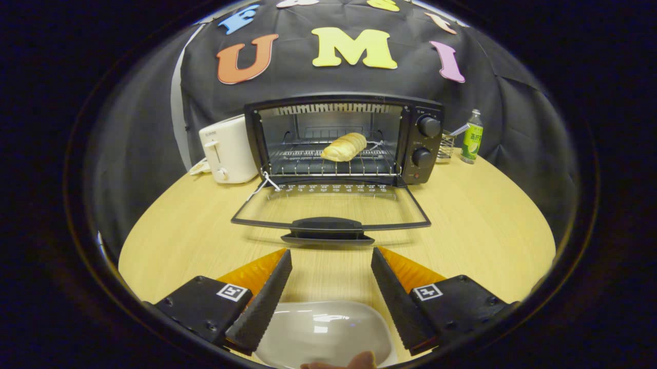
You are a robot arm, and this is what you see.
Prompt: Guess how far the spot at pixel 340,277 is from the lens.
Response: 15.7 centimeters

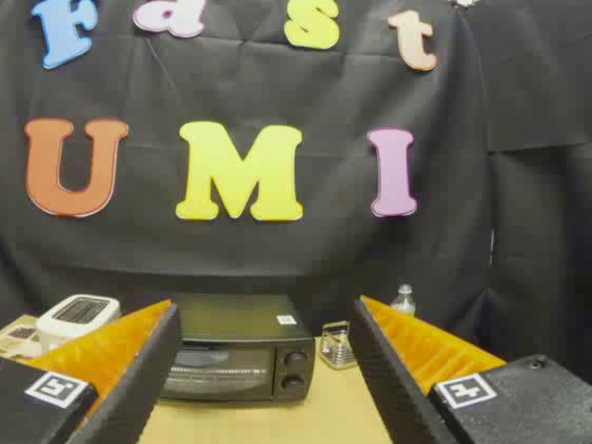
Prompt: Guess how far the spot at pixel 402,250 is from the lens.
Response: 102.3 centimeters

